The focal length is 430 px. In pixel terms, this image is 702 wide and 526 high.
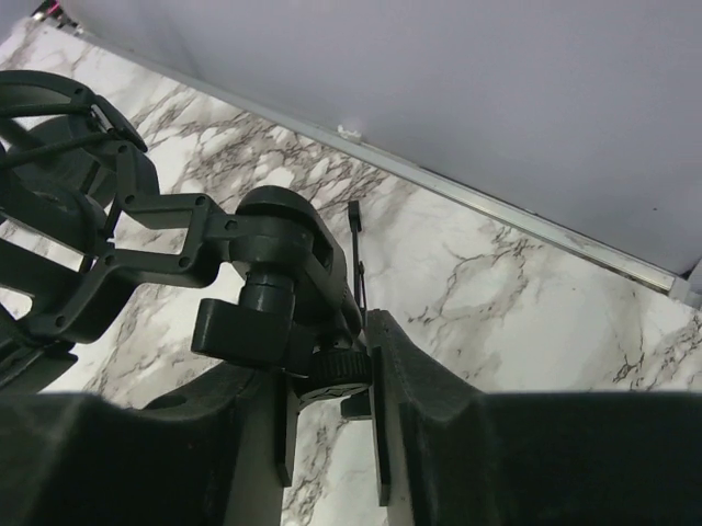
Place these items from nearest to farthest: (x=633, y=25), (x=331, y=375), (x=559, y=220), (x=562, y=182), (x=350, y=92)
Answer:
(x=331, y=375)
(x=633, y=25)
(x=562, y=182)
(x=559, y=220)
(x=350, y=92)

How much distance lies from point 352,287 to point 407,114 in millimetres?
134

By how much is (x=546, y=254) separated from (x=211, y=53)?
1.102ft

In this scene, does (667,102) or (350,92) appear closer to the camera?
(667,102)

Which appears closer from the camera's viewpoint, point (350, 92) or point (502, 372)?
point (502, 372)

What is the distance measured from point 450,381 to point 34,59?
0.528 metres

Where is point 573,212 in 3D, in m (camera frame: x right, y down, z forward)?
(0.152, -0.037, 0.296)

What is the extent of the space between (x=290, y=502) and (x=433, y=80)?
0.268m

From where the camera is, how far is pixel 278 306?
105mm

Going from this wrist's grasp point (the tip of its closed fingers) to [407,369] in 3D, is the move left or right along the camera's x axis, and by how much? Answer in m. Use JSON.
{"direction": "right", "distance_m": 0.017}

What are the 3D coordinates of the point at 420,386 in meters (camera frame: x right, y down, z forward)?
(0.013, 0.023, 0.082)

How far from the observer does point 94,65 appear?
0.406 meters

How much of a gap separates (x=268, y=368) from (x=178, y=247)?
0.246 metres

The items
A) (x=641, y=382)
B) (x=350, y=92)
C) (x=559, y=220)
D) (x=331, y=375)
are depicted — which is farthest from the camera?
(x=350, y=92)

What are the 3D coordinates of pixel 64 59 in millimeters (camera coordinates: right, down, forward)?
(-283, -201, 416)

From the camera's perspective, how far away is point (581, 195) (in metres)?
0.283

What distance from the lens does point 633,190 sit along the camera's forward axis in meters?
0.259

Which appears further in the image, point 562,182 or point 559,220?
point 559,220

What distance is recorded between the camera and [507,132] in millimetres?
275

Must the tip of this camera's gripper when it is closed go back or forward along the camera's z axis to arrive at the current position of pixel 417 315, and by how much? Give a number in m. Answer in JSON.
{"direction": "forward", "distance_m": 0.122}

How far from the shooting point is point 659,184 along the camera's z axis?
24.6 cm

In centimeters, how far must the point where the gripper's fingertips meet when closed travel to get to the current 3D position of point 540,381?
15.7

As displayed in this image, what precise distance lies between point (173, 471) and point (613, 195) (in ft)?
0.966

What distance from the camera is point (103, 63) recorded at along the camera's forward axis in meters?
0.405

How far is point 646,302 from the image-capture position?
255 millimetres

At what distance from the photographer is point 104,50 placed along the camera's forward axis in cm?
41.2

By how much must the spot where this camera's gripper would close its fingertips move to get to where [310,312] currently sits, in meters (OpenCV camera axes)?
(-0.006, -0.006, -0.023)
